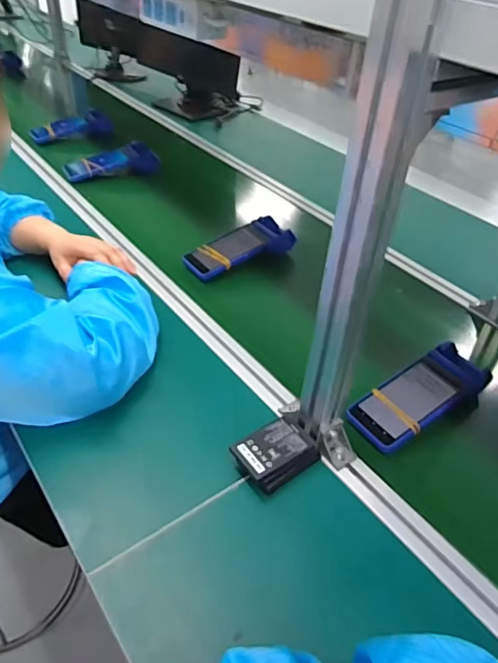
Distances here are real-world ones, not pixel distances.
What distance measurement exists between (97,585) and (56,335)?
277mm

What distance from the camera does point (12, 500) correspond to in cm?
90.5

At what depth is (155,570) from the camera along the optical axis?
52.8 centimetres

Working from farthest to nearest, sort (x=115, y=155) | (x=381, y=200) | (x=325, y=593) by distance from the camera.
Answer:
(x=115, y=155), (x=325, y=593), (x=381, y=200)

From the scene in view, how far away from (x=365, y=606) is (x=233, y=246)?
2.149ft

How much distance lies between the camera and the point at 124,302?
0.749 metres

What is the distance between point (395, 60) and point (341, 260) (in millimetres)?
178

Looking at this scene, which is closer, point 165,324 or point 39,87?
point 165,324

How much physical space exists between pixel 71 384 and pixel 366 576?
407mm

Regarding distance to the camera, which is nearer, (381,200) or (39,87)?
(381,200)

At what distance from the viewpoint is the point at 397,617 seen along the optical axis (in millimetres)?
534

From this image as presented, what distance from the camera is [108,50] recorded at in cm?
194.6

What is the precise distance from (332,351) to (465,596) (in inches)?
11.31

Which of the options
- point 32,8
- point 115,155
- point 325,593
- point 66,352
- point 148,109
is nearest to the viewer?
point 325,593

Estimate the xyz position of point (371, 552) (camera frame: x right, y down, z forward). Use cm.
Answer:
(13.7, 24.7, 57.2)

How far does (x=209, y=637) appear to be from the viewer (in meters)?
0.493

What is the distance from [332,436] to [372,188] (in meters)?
0.333

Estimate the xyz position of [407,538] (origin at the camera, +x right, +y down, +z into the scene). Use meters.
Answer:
(0.179, 0.234, 0.580)

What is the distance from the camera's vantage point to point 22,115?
2175 millimetres

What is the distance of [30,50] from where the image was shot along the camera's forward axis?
6.567 feet

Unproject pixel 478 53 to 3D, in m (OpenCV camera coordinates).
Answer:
(0.166, -0.201, 0.371)

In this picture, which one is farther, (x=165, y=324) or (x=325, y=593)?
(x=165, y=324)

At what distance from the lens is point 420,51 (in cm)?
37.4
